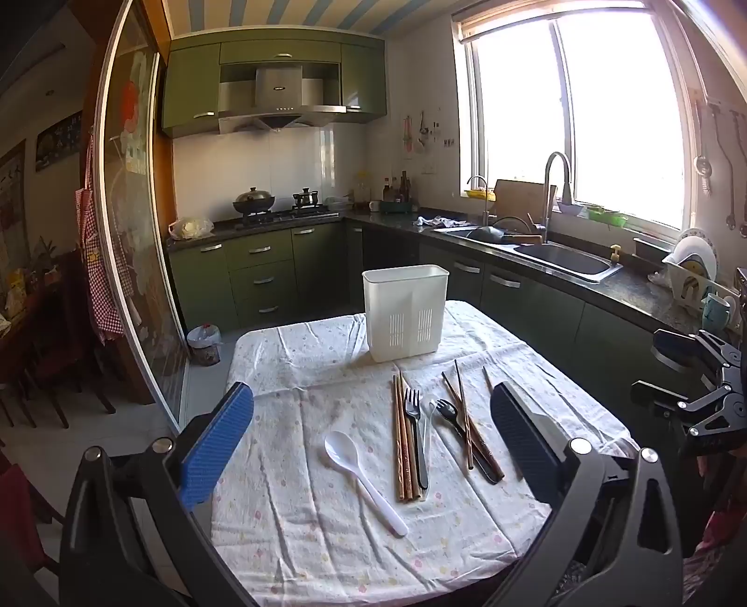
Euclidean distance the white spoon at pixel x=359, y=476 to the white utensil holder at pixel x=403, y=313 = 27.6 cm
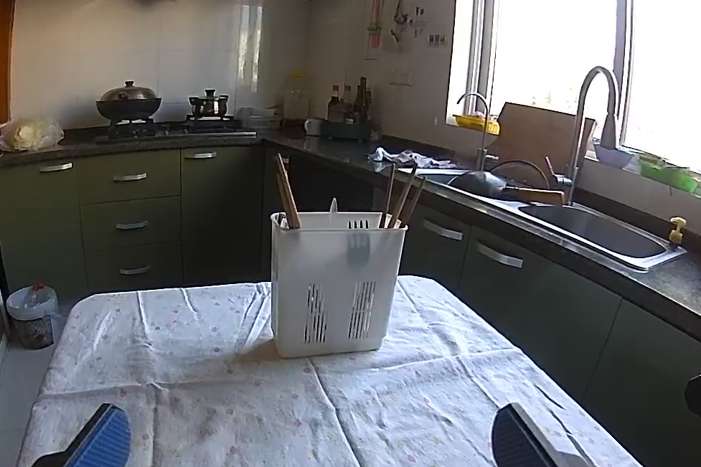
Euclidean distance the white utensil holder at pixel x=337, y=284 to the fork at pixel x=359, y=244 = 4.9 cm
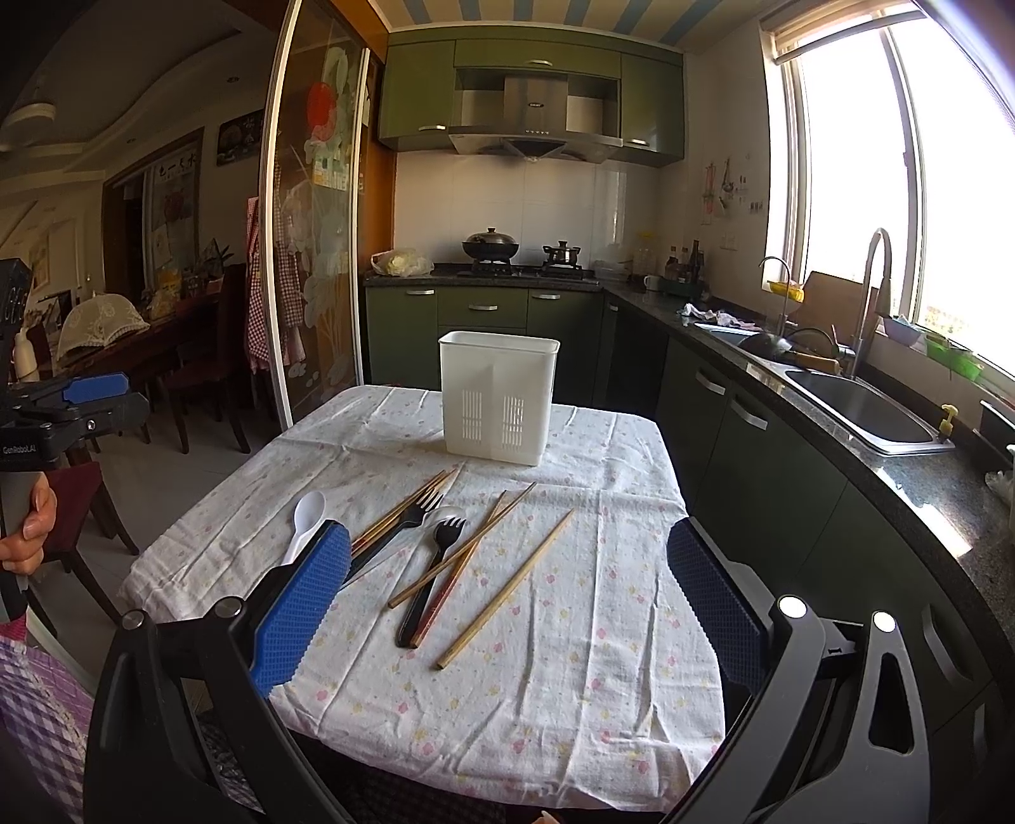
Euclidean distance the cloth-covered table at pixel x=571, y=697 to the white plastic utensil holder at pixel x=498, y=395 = 34.3 cm
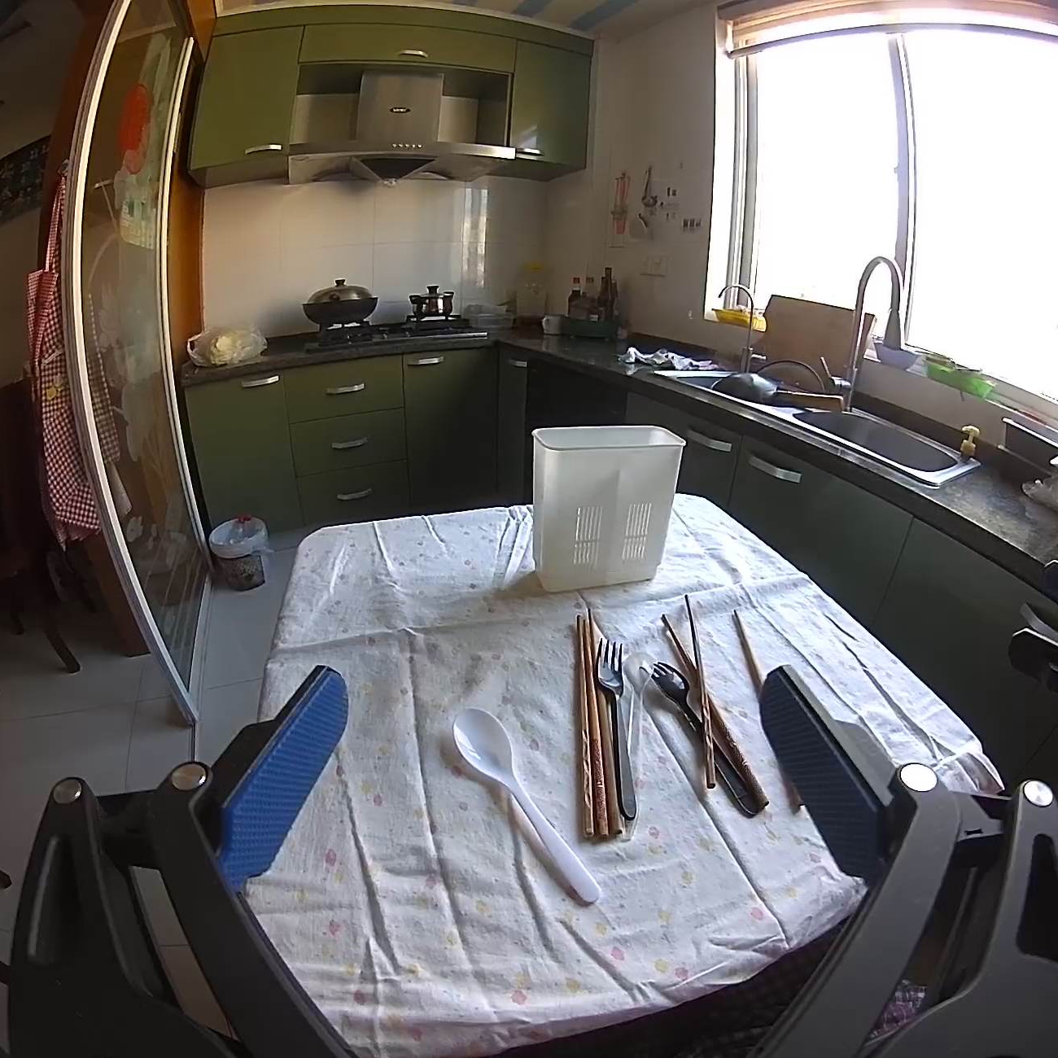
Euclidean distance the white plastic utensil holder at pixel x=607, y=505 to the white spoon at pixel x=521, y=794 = 28.0 cm
